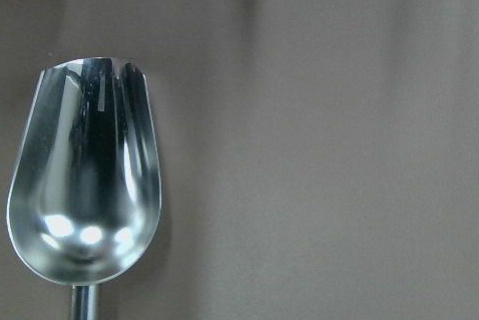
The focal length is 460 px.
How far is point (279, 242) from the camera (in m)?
0.34
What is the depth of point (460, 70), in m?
0.33
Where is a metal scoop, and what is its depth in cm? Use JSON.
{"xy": [84, 200], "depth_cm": 30.4}
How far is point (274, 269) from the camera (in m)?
0.34
